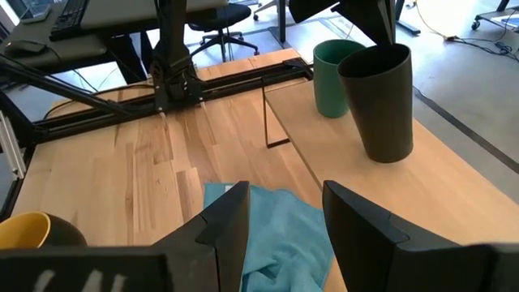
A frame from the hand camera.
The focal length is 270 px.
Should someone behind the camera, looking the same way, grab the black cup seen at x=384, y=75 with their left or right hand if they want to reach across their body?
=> left
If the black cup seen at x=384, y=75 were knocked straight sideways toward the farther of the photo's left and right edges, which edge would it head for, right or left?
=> left
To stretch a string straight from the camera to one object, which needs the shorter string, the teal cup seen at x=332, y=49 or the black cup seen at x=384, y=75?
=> the black cup
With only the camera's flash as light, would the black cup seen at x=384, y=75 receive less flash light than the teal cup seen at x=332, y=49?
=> no
